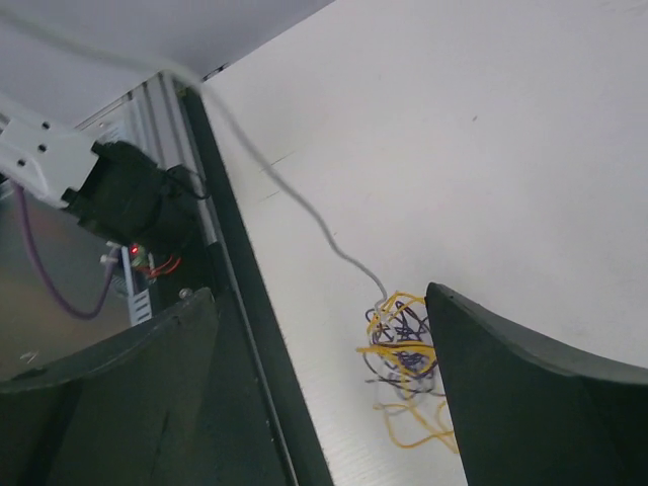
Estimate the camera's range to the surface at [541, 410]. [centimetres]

7.3 cm

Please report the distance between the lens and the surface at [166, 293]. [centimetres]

43.5 cm

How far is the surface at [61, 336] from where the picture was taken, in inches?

18.7 in

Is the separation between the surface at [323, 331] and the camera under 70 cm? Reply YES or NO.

YES

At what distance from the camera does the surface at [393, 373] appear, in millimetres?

335 mm

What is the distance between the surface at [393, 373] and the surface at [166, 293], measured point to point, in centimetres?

26.0 cm

